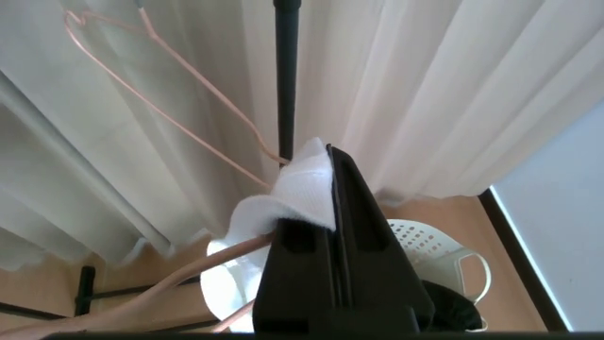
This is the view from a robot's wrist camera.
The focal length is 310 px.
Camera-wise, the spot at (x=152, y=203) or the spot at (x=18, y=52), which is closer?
the spot at (x=18, y=52)
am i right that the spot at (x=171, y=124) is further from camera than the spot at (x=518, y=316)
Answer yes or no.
no
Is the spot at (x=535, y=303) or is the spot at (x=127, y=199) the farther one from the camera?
the spot at (x=535, y=303)
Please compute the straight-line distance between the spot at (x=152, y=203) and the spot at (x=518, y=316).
around 1477 mm
